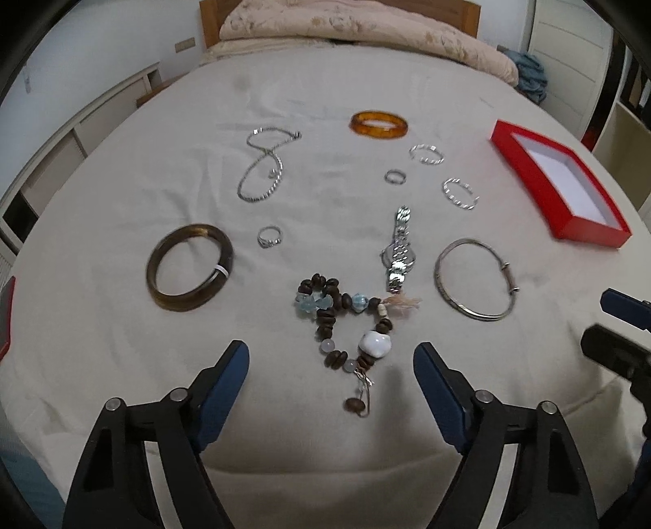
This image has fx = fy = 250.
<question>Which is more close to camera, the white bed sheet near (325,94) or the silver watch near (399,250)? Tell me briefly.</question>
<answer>The silver watch, I think.</answer>
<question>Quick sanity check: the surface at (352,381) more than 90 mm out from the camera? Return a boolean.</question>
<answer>true</answer>
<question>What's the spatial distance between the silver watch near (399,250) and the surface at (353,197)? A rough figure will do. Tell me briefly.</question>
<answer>It's about 64 mm.</answer>
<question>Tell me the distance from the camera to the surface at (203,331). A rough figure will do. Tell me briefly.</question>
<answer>Around 144 mm.</answer>
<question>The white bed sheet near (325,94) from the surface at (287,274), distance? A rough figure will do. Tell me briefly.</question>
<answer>My estimate is 373 mm.</answer>
